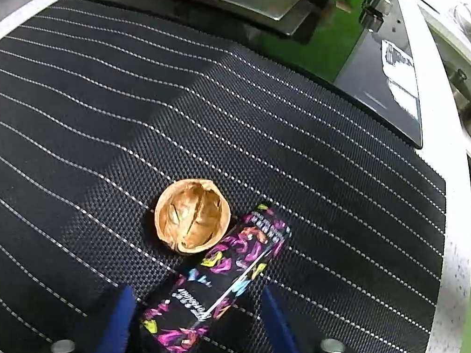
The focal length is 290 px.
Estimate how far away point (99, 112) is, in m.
0.16
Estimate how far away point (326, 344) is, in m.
0.07
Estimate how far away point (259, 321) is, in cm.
12.8
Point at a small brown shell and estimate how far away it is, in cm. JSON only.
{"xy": [193, 213], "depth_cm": 13.1}
